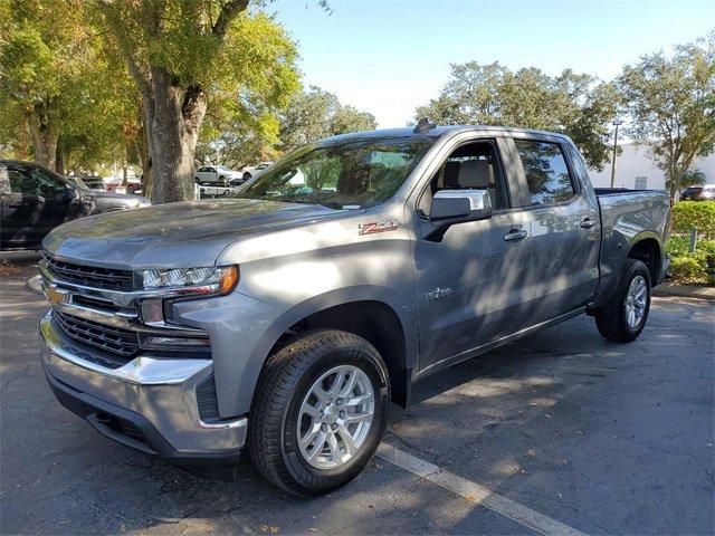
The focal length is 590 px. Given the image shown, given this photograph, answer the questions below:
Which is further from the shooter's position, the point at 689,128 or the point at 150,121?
the point at 689,128

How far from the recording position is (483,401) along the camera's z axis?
4301 mm

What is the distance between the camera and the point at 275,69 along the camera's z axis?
52.4 feet

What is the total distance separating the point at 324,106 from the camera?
157 feet

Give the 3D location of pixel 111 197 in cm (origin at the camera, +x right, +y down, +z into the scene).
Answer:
(-491, -141, 1168)

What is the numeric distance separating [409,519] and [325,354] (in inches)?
35.3

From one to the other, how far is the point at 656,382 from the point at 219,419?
12.1 feet

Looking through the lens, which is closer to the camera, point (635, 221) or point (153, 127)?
point (635, 221)

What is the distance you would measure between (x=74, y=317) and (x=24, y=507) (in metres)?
0.98

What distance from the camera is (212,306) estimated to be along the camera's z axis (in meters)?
2.53

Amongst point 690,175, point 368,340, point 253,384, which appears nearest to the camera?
point 253,384

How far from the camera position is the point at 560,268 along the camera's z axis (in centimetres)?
441

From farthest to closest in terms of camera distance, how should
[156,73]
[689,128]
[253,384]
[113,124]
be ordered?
1. [689,128]
2. [113,124]
3. [156,73]
4. [253,384]

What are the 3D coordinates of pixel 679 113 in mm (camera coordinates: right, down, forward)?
(14173, -6804, 25750)

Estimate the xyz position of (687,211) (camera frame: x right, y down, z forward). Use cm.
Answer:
(521, -89, 925)

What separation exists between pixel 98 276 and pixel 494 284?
2.37 m

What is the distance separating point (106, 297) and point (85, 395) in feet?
1.66

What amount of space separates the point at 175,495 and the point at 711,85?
27779 millimetres

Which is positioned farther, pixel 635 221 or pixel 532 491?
pixel 635 221

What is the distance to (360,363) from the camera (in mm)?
3049

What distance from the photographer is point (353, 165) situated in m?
3.95

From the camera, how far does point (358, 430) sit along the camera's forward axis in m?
3.15

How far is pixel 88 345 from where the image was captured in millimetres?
2914
